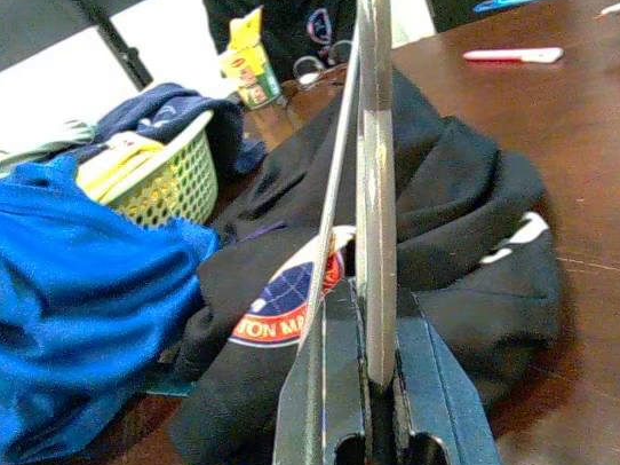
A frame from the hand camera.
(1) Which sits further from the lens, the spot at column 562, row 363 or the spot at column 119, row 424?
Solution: the spot at column 119, row 424
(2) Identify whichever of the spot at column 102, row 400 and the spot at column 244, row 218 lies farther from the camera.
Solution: the spot at column 244, row 218
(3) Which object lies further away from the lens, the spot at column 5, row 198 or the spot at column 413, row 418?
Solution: the spot at column 5, row 198
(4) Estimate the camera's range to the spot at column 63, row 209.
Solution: roughly 0.249 meters
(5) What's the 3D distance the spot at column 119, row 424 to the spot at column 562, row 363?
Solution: roughly 0.229 meters
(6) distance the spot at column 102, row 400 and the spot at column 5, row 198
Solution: roughly 0.112 meters
